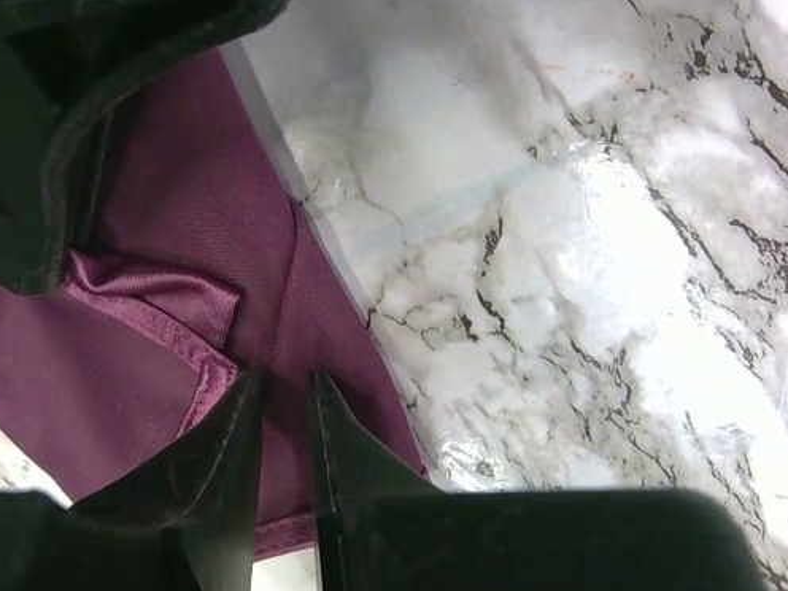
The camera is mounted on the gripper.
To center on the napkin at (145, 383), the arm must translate left.
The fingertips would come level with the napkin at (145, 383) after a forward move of 7 millimeters.
